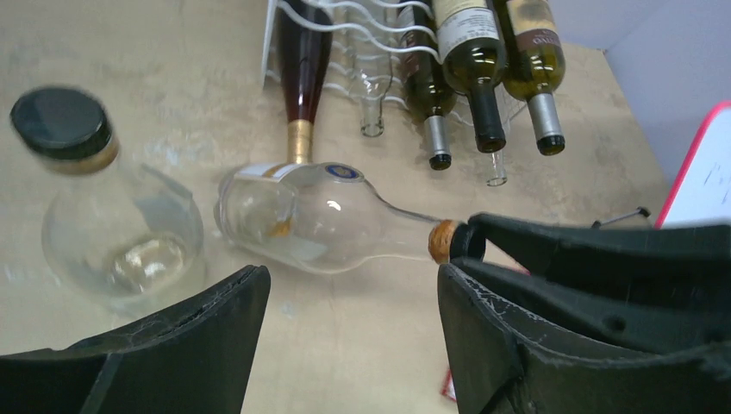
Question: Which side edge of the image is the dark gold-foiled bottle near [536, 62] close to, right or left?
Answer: Right

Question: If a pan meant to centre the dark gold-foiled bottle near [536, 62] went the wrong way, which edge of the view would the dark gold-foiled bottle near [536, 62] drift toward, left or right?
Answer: Right

